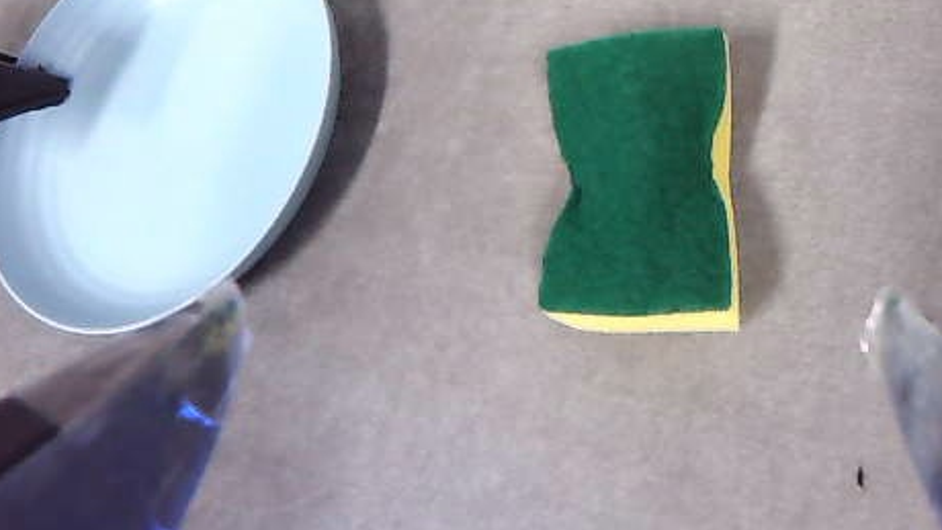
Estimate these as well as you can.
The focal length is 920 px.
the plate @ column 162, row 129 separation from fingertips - 0.361 m.
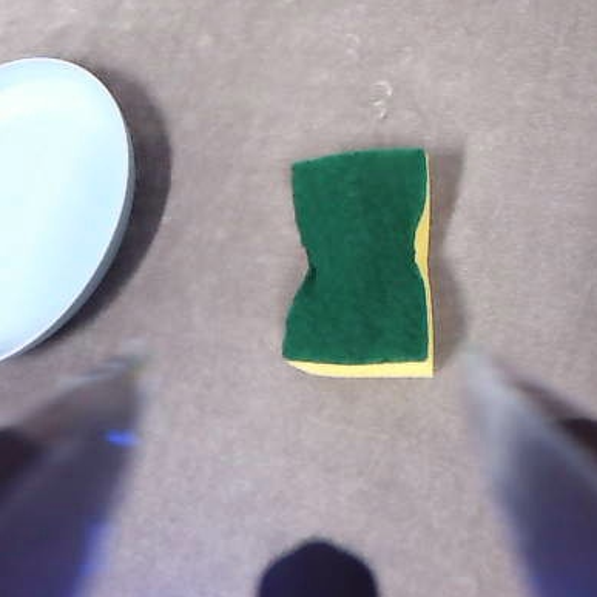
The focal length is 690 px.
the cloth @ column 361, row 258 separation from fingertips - 0.177 m.
